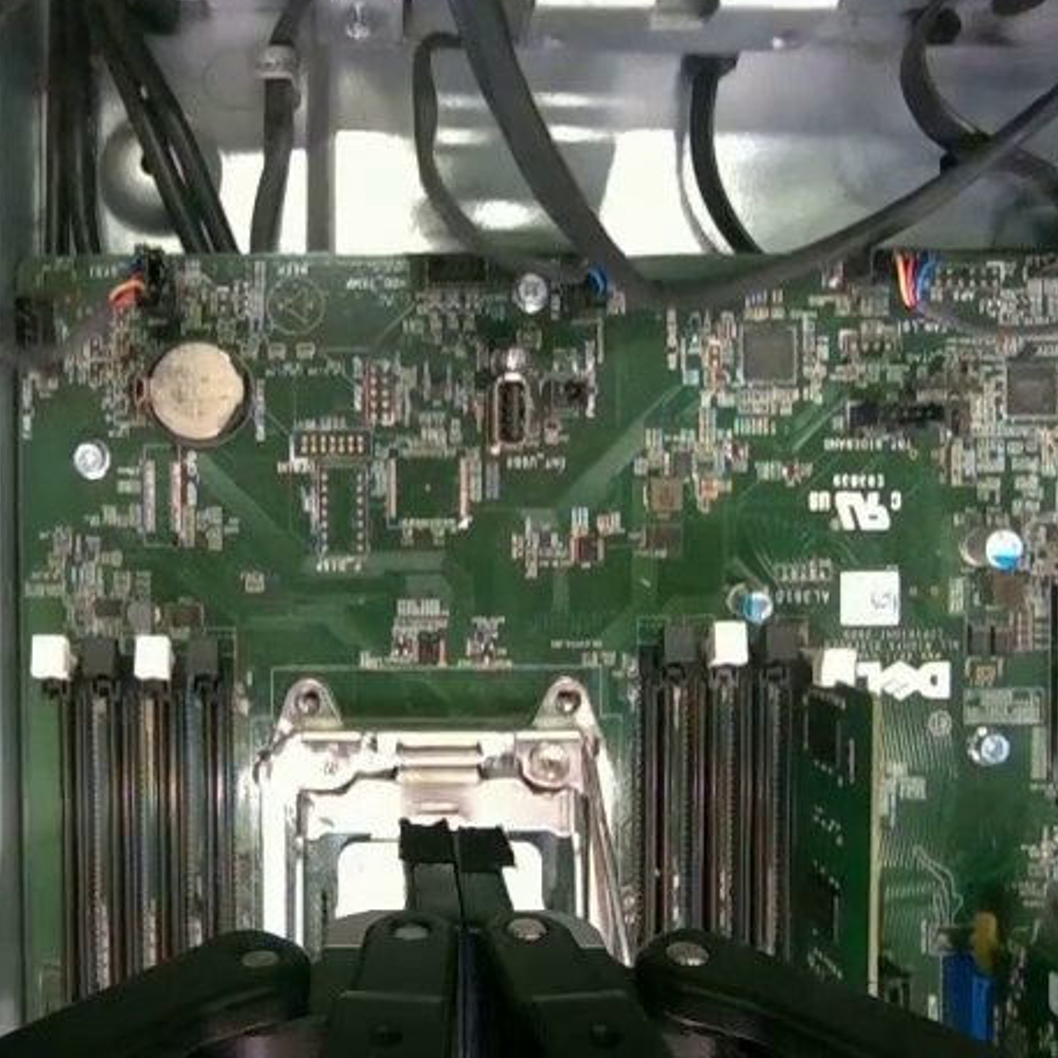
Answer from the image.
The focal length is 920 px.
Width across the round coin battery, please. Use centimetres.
2.1 cm.

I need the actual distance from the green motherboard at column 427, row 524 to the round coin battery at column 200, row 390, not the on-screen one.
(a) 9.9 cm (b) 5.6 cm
b

